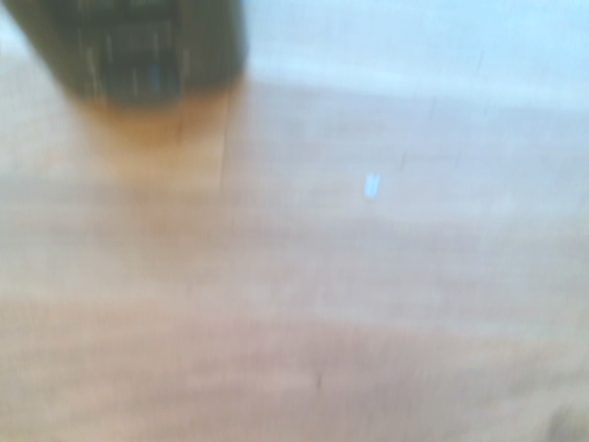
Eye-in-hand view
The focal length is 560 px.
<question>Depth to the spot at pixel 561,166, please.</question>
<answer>23.5 centimeters</answer>
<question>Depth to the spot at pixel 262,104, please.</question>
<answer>23.1 centimeters</answer>
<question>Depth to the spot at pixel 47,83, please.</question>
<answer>22.6 centimeters</answer>
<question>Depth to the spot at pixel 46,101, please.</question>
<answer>22.5 centimeters</answer>
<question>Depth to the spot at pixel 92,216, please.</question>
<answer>21.8 centimeters</answer>
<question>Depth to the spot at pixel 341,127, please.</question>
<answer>23.1 centimeters</answer>
